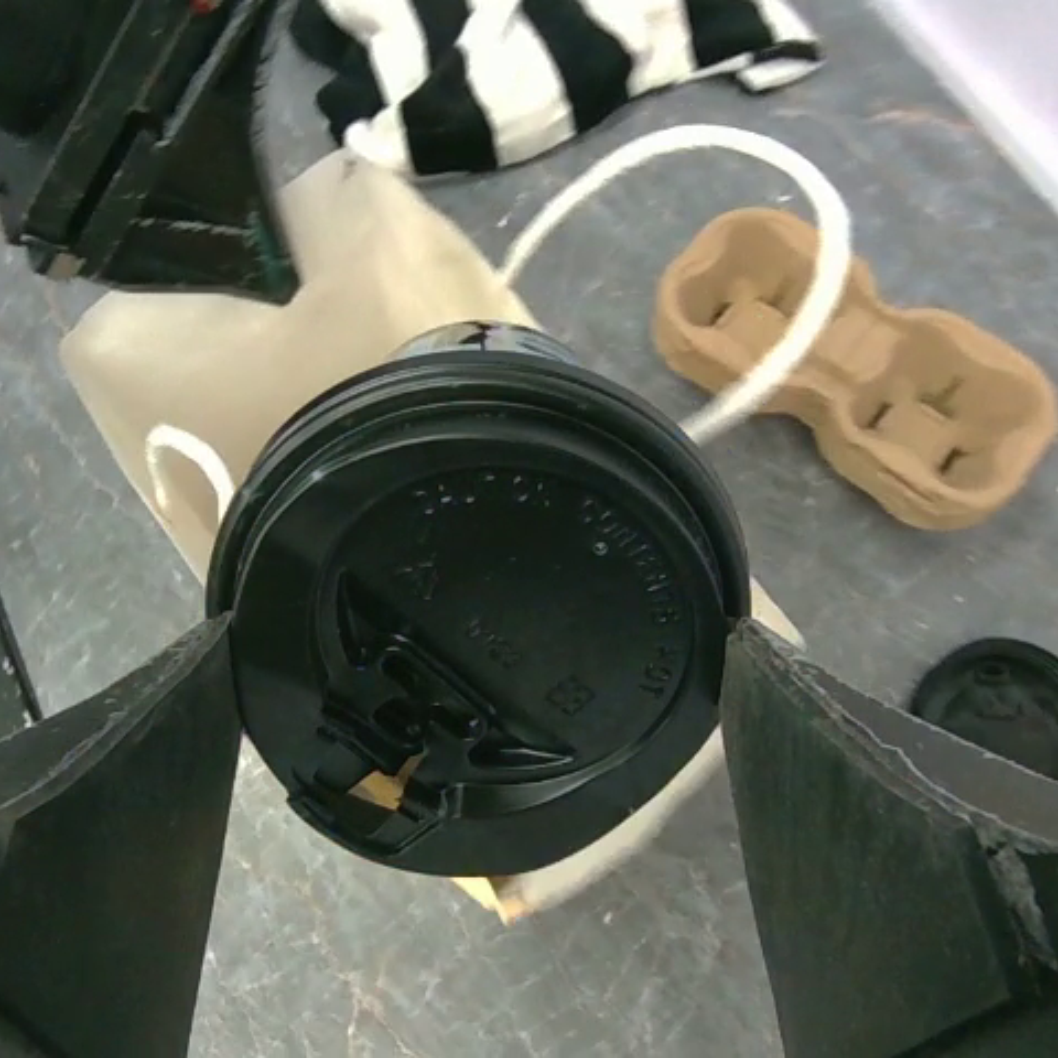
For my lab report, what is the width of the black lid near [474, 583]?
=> 8.4 centimetres.
